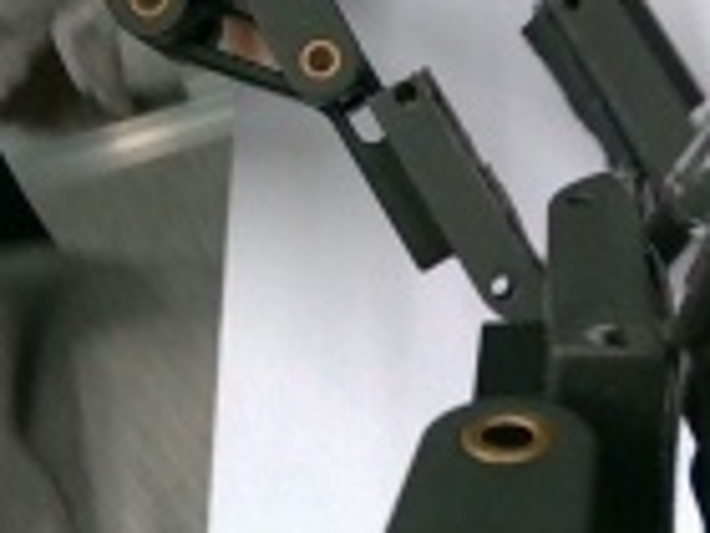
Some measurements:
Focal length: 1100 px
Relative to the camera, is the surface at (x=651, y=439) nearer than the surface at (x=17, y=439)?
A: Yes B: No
A
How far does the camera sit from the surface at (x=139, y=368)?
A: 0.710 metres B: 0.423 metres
B
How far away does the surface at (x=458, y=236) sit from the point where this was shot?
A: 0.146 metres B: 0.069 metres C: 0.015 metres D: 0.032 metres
A
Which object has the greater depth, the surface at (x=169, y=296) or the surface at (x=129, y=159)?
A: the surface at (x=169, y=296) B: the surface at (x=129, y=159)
B
